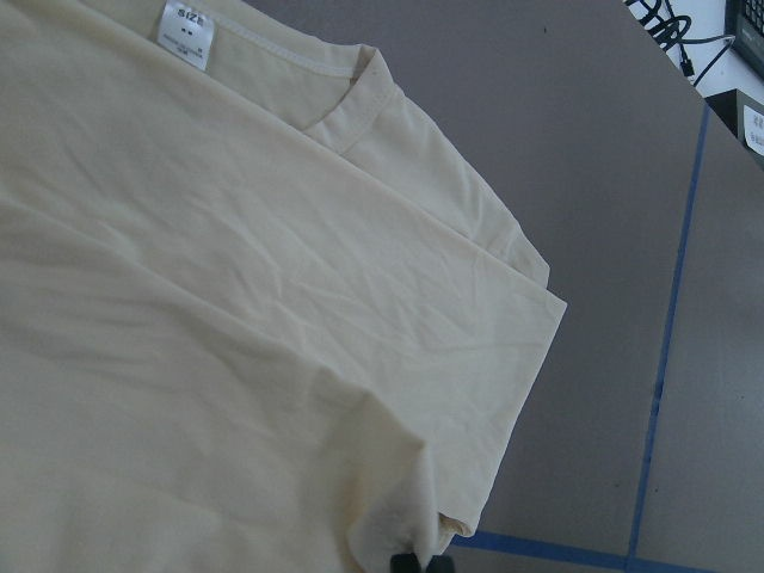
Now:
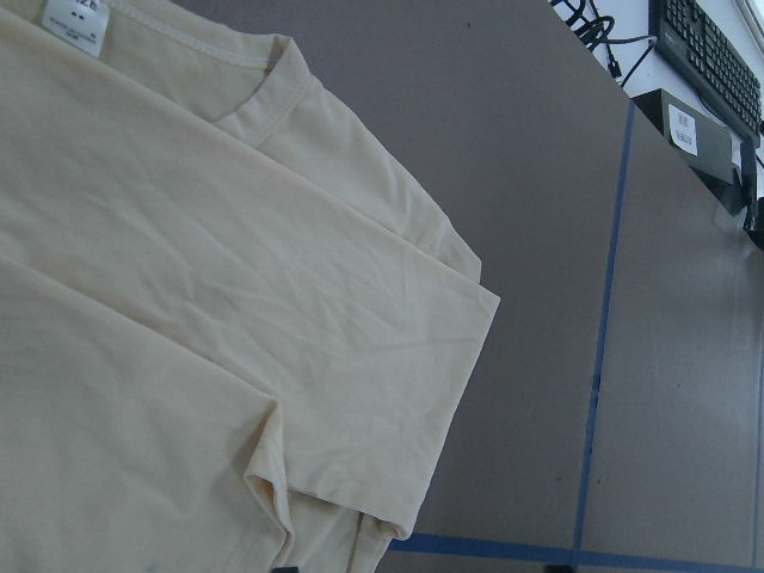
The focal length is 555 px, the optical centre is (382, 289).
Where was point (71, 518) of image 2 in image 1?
[171, 497]
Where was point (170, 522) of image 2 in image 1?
[255, 505]
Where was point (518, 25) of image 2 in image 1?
[594, 29]
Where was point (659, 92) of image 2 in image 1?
[734, 92]
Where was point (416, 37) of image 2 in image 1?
[493, 43]
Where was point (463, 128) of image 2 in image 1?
[536, 133]
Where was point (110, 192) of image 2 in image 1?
[211, 197]
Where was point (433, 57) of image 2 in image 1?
[510, 63]
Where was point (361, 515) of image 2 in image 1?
hidden
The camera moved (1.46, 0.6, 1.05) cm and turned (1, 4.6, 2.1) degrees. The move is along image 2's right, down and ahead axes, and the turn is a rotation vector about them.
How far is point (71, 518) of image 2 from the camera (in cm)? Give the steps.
Match in image 1: (171, 497)
Lens distortion: small
With the camera's turn undone = (171, 497) rotated by (-1, -4.6, -2.1) degrees = (125, 524)
Shift in x = 125 - 71 = 54 px
Pixels from centre = 125 - 382 = -257 px
Depth = (focal length · move right - pixels from centre · move ahead) / shift = (555 · 1.46 - (-257) · 1.05) / 54 = (810.3 - (-269.85)) / 54 = 1080.15 / 54 = 20.0 cm
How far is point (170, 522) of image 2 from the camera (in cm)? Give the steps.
Match in image 1: (255, 505)
Lens distortion: small
With the camera's turn undone = (255, 505) rotated by (-1, -4.6, -2.1) degrees = (215, 527)
Shift in x = 215 - 170 = 45 px
Pixels from centre = 215 - 382 = -167 px
Depth = (focal length · move right - pixels from centre · move ahead) / shift = (555 · 1.46 - (-167) · 1.05) / 45 = (810.3 - (-175.35)) / 45 = 985.65 / 45 = 21.9 cm
